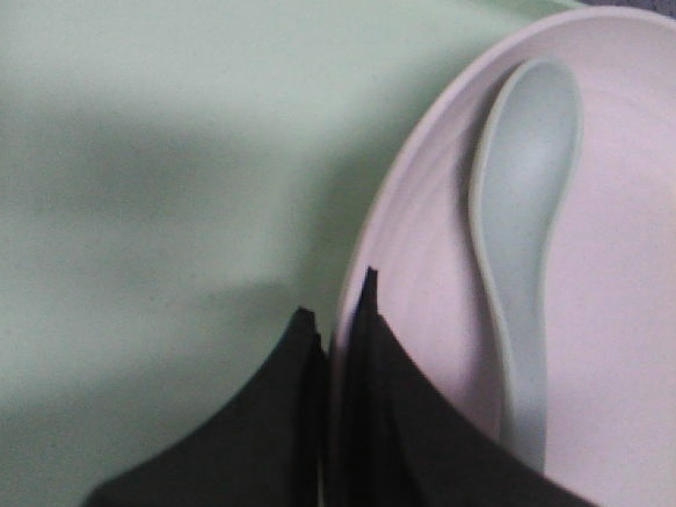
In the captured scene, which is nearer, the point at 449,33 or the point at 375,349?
the point at 375,349

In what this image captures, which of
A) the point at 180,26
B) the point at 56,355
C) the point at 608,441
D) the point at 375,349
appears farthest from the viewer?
the point at 608,441

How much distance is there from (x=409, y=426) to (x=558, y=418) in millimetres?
116

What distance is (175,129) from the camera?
5.73 inches

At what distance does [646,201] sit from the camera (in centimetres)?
19.4

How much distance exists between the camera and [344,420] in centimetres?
10.9

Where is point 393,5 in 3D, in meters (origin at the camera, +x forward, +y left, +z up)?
(0.178, -0.018, 0.079)

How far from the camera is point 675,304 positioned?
0.646ft

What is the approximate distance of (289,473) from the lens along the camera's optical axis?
6.3 centimetres

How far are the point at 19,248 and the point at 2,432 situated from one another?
39mm

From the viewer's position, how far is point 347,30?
170 millimetres

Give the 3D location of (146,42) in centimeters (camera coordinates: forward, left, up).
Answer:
(14.5, 4.9, 5.4)

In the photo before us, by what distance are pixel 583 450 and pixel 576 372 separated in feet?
0.075

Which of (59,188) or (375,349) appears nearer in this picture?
(375,349)

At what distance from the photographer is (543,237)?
6.54 inches

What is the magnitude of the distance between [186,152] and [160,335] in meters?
0.046

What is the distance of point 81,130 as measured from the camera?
0.137m

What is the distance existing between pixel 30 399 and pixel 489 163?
124mm

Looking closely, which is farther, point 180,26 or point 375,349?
point 180,26

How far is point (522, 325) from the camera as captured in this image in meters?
0.162

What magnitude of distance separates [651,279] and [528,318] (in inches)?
2.38

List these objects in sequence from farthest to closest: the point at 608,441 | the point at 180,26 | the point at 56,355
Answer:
the point at 608,441, the point at 180,26, the point at 56,355

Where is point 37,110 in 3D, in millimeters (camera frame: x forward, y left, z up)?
(133, 70, 33)
